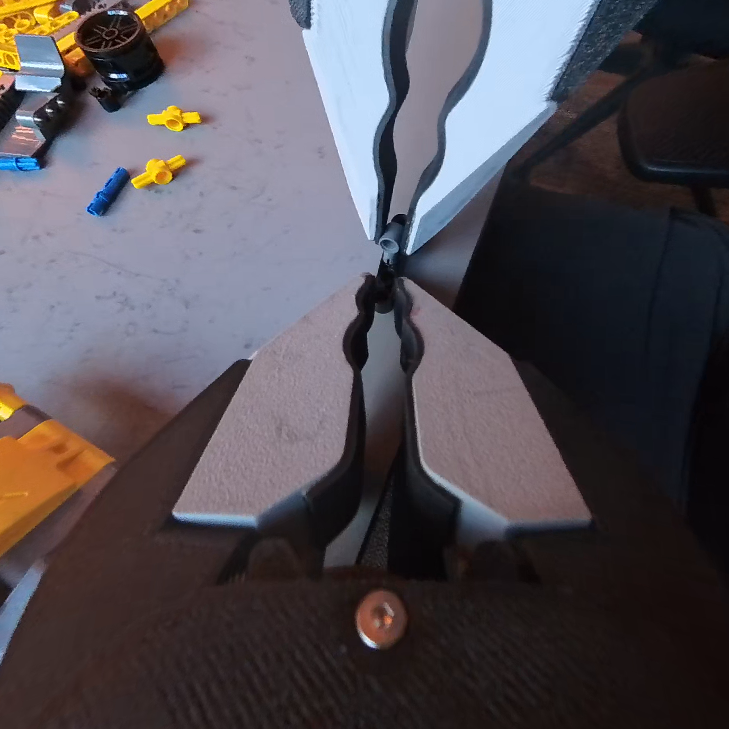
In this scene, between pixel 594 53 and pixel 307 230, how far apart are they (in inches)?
4.49

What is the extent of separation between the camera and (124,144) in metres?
0.190

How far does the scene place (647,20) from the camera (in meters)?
0.558

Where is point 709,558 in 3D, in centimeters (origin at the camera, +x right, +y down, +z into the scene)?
(14.8, 8.1, 18.4)

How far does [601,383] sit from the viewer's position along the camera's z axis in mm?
226

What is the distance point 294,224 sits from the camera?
17.1cm

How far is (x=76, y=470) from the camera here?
0.118 metres

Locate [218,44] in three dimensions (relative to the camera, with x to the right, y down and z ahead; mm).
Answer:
(-75, -166, 206)

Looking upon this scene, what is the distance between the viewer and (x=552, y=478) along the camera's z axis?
0.233ft

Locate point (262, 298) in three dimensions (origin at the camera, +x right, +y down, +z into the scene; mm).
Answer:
(-38, -27, 162)

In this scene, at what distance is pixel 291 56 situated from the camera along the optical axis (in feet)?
0.656

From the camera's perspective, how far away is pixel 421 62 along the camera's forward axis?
0.193 meters

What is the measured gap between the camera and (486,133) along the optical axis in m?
0.100

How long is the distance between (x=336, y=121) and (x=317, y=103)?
98 mm
